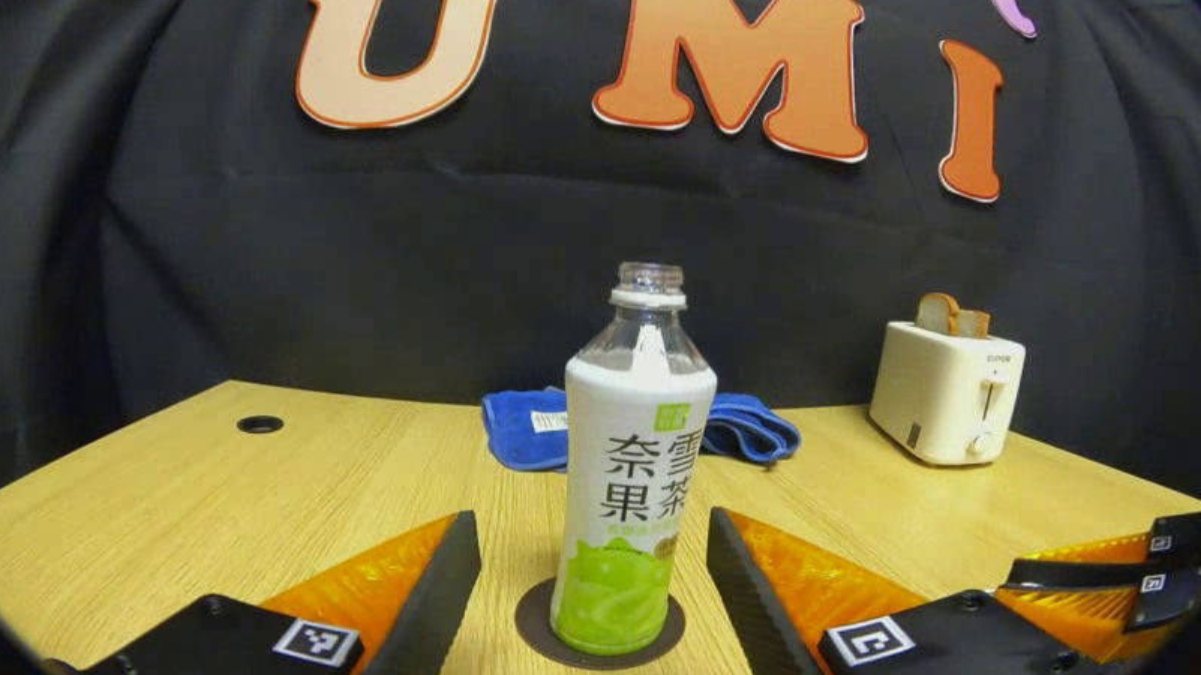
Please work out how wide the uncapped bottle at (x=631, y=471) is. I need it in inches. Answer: 2in.
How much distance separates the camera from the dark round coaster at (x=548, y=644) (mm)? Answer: 204mm.
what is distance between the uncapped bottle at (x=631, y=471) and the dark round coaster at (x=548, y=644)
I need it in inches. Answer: 6in.
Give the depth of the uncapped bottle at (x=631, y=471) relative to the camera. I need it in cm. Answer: 17cm.
